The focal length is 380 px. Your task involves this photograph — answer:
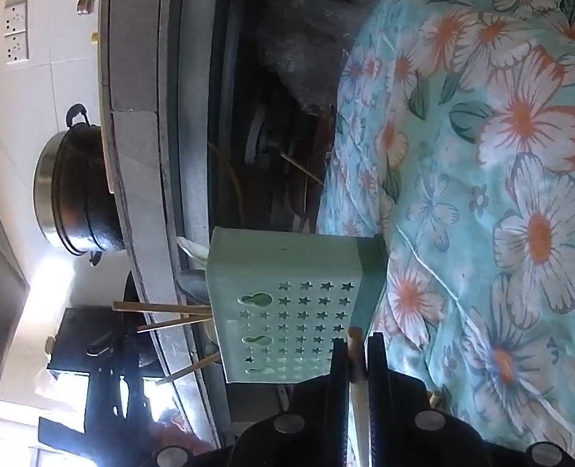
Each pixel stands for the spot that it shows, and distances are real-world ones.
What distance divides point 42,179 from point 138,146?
398 millimetres

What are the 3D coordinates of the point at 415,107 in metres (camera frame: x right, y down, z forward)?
(0.085, -0.088, 0.239)

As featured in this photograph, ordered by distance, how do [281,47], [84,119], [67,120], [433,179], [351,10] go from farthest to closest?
[84,119] → [67,120] → [281,47] → [351,10] → [433,179]

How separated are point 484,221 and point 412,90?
0.12 meters

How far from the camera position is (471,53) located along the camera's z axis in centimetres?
18.2

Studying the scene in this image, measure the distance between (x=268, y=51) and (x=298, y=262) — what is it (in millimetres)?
421

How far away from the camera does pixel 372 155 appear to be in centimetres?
31.2

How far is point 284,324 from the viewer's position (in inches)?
12.64

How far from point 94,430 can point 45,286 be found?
1.35 m

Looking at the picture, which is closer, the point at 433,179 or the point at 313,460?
the point at 313,460

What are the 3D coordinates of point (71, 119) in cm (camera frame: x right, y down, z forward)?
(-45.2, -23.4, 66.5)

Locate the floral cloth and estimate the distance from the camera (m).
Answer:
(574, 250), 0.111 m

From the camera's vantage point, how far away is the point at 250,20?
564mm

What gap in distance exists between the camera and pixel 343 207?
0.41 meters

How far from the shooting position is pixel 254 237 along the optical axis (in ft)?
1.01

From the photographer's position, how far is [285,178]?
92.3cm

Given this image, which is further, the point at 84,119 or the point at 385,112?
the point at 84,119

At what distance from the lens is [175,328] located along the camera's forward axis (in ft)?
2.04
